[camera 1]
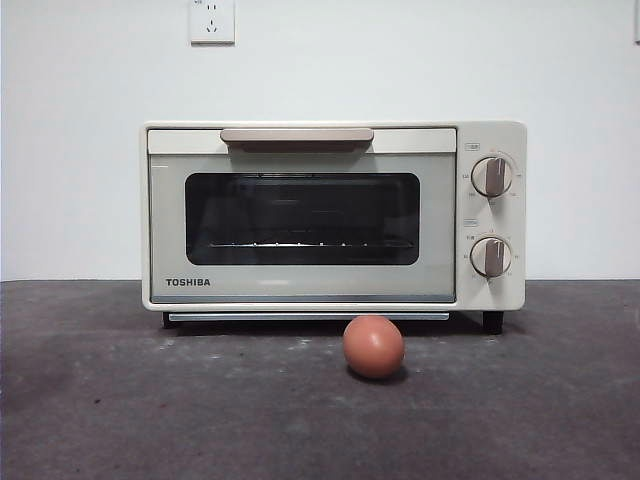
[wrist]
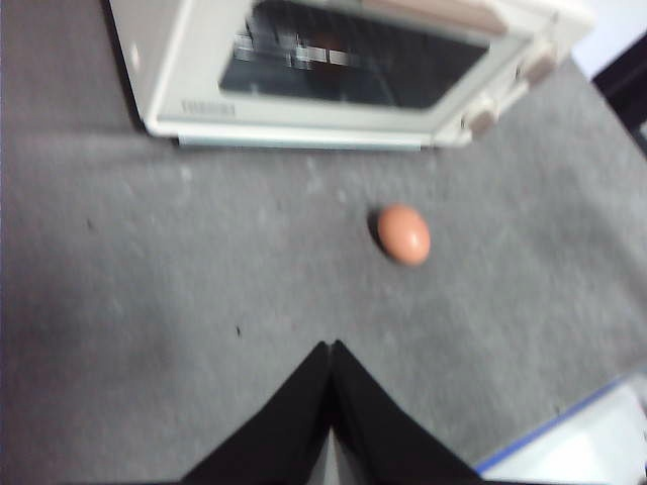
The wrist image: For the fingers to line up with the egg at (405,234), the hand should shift 2.6 inches to the right.
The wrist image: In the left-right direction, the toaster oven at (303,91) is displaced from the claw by 0.9 inches to the left.
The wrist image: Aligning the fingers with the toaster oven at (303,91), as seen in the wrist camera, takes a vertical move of 2.2 inches up.
